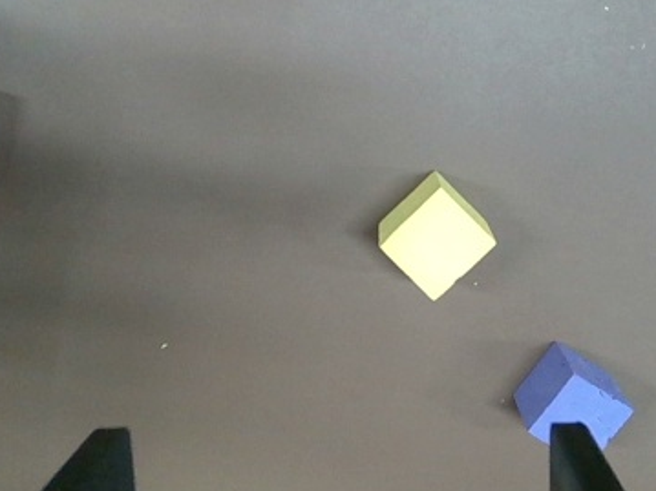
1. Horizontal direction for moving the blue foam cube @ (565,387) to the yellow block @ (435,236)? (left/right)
left
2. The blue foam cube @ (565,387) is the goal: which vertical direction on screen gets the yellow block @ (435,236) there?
down
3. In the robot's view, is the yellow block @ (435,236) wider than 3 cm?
yes
